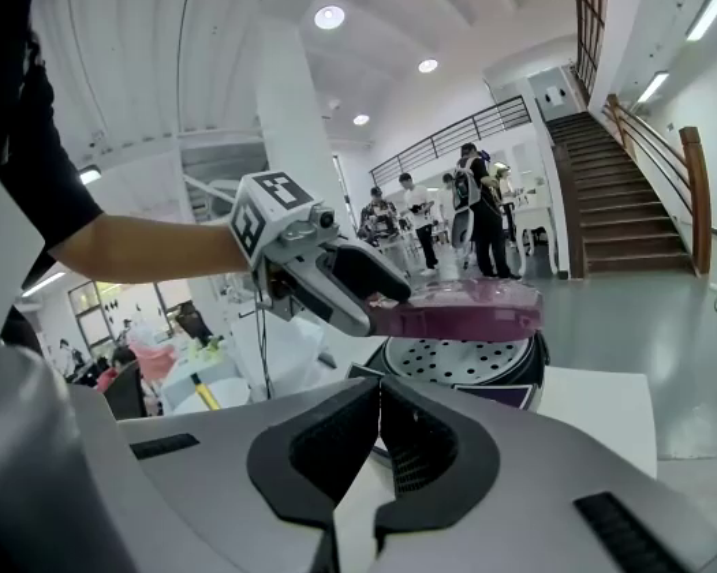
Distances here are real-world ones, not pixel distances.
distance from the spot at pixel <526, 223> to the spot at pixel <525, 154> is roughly 4.1 metres
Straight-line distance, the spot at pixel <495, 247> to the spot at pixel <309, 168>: 1.9 metres.
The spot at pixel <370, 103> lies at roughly 5.5 metres from the camera.
